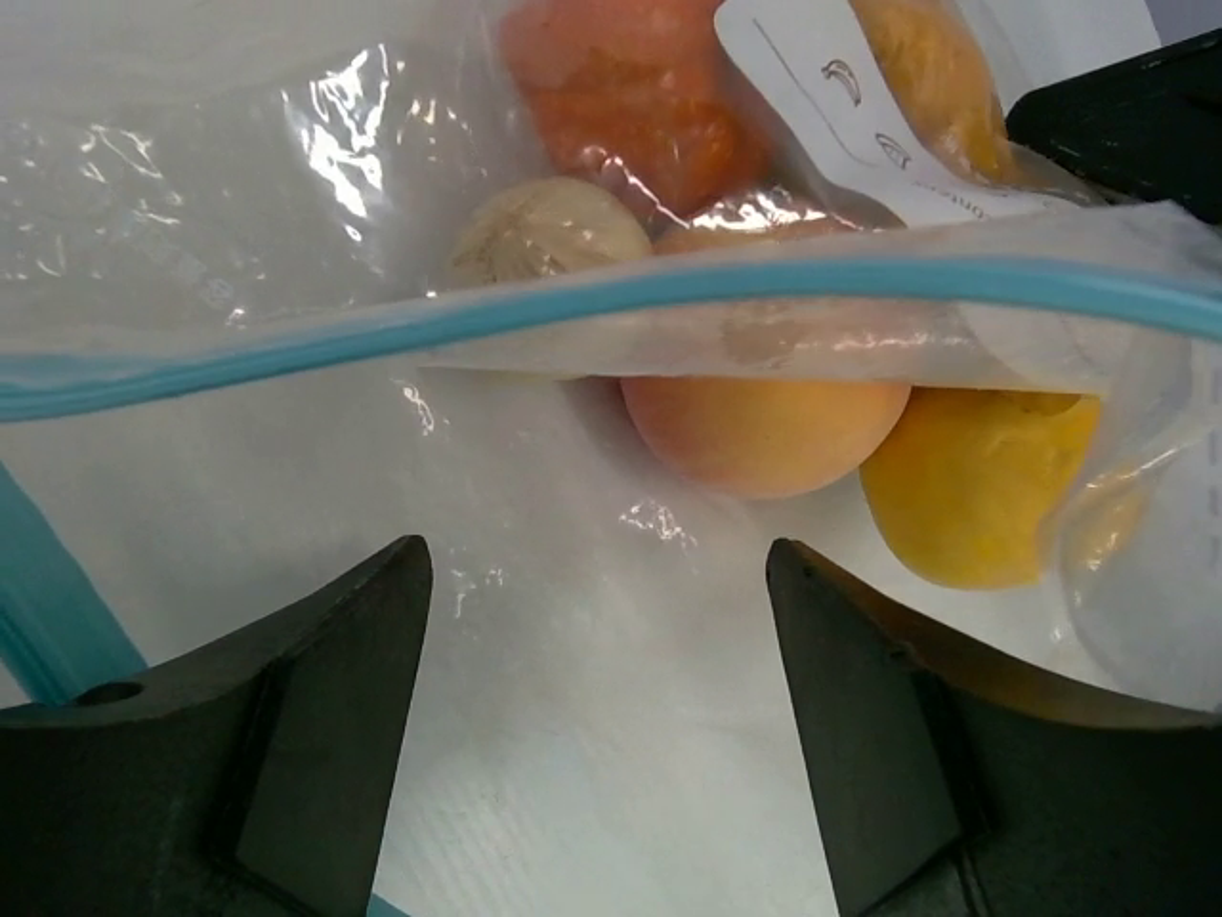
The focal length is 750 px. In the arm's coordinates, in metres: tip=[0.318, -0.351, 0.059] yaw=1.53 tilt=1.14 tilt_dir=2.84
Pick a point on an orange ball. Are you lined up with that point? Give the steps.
Orange ball: at (749, 438)
Spot straight below the gripper: (513, 573)
Error right in the image: about 0.036 m
Error up in the image: about 0.029 m
Image right, in the arm's axes = (cos(yaw), sin(yaw)) = (cos(1.53), sin(1.53)) = (0.041, 0.999)
Image up, in the arm's axes = (-sin(yaw), cos(yaw)) = (-0.999, 0.041)
Move = error right * image right + error up * image up = 0.036 * (0.041, 0.999) + 0.029 * (-0.999, 0.041) = (-0.027, 0.037) m
Goal = tip + move = (0.318, -0.351) + (-0.027, 0.037) = (0.291, -0.314) m
Length of the move = sqrt((-0.027)^2 + 0.037^2) = 0.046 m
Lined up (within 0.02 m)? 0.046 >= 0.02, so no
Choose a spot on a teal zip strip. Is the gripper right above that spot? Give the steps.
Teal zip strip: at (65, 386)
Spot straight below the gripper: (513, 573)
Error right in the image: about -0.098 m
Error up in the image: about 0.032 m
Image right, in the arm's axes = (cos(yaw), sin(yaw)) = (cos(1.53), sin(1.53)) = (0.041, 0.999)
Image up, in the arm's axes = (-sin(yaw), cos(yaw)) = (-0.999, 0.041)
Move = error right * image right + error up * image up = -0.098 * (0.041, 0.999) + 0.032 * (-0.999, 0.041) = (-0.036, -0.097) m
Goal = tip + move = (0.318, -0.351) + (-0.036, -0.097) = (0.282, -0.448) m
Length of the move = sqrt((-0.036)^2 + (-0.097)^2) = 0.103 m
Lined up (within 0.02 m)? 0.103 >= 0.02, so no
